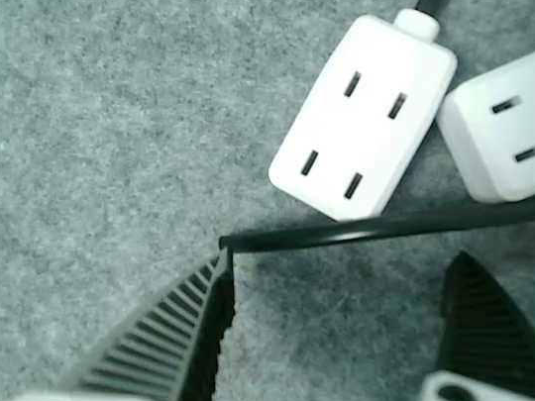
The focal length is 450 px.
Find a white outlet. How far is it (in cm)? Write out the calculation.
Pixel: (365, 130)
Edges: (315, 81), (421, 140)
Size in the image = √((421 - 315)² + (140 - 81)²) = 121 px
Physical size ≈ 2.9 cm
Depth = focal length · physical size / size in the image = 450 · 2.9 / 121 = 10.8 cm
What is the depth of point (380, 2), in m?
0.127
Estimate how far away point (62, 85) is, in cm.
14.4
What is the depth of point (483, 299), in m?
0.098
